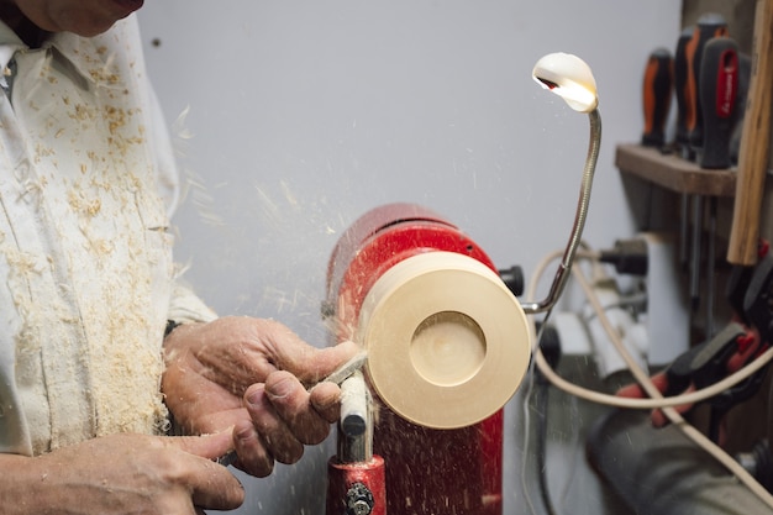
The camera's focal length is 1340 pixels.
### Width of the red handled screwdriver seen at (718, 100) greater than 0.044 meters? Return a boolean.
False

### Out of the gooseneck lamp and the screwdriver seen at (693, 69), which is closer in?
The gooseneck lamp

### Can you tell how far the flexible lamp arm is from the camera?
Around 0.951 meters

